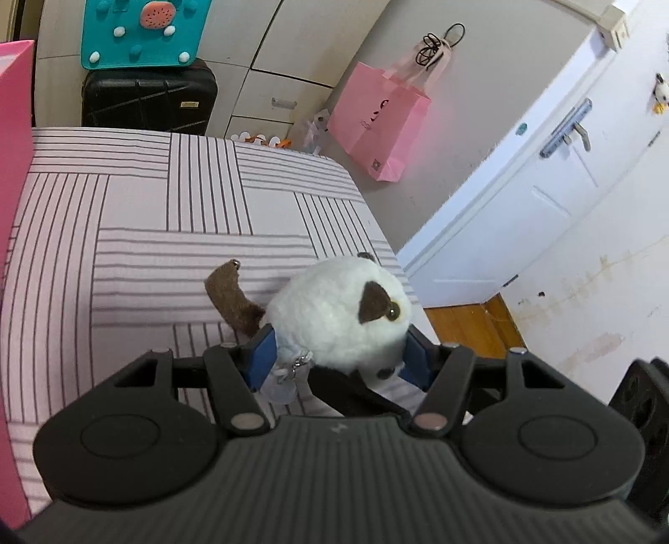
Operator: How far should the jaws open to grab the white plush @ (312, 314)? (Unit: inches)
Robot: Looks like 2.6 in.
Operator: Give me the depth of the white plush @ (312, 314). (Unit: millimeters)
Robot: 137 mm, roughly.
